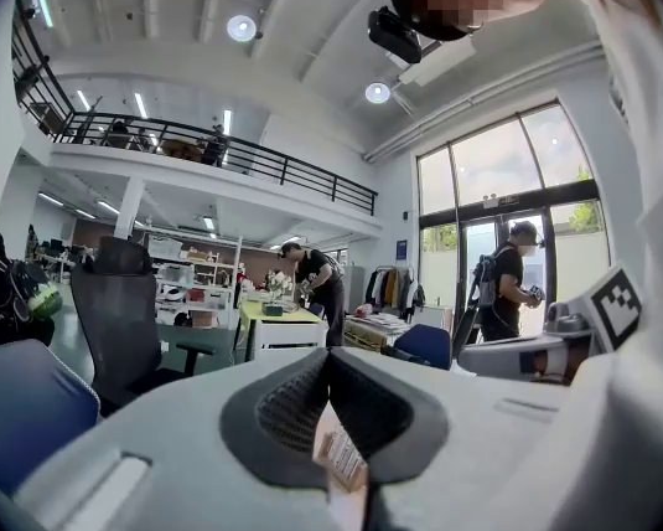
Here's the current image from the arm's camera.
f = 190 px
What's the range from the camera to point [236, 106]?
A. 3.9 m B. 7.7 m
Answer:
A. 3.9 m
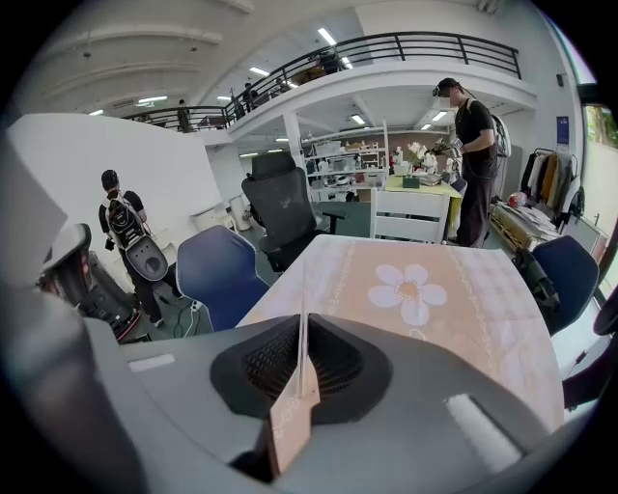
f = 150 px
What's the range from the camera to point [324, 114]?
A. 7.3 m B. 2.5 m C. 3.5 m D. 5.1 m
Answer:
C. 3.5 m
